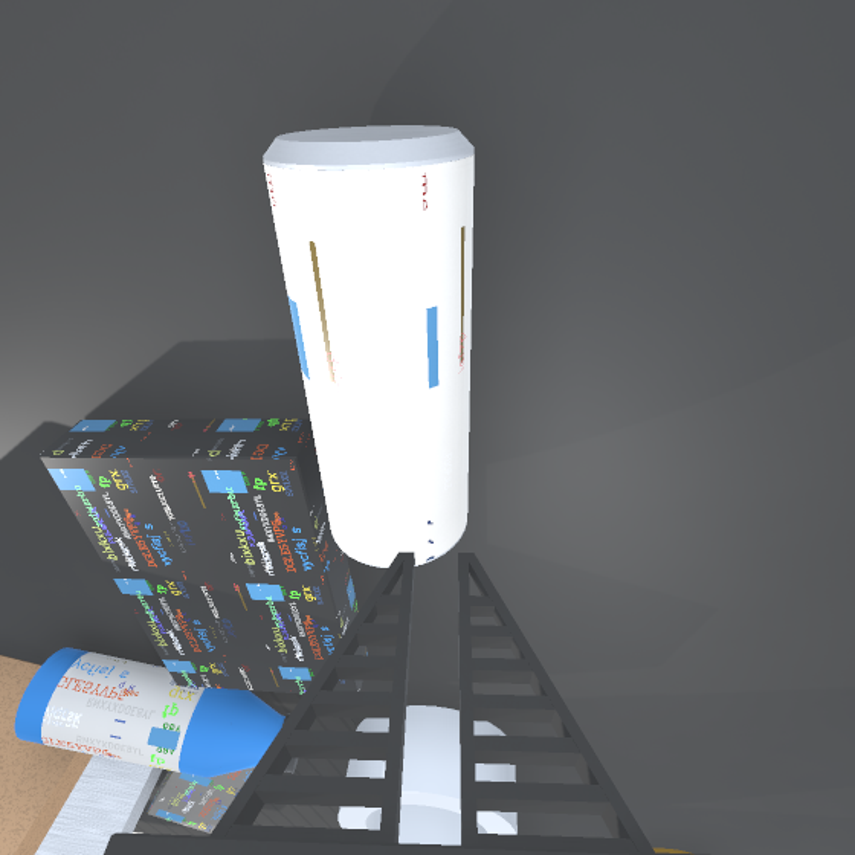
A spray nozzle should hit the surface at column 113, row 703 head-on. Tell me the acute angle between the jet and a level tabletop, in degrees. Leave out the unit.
20
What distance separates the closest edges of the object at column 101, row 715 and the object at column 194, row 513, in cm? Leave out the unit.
1.6
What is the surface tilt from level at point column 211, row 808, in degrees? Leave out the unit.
0
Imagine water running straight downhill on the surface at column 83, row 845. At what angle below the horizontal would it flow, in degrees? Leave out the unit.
90
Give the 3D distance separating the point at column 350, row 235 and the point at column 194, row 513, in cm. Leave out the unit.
14.6
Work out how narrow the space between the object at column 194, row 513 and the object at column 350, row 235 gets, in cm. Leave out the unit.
0.9
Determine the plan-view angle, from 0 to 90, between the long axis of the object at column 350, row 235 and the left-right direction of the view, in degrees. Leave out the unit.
88
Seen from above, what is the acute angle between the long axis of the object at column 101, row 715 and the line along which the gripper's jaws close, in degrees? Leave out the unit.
13
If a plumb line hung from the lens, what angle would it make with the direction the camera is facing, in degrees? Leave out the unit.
34
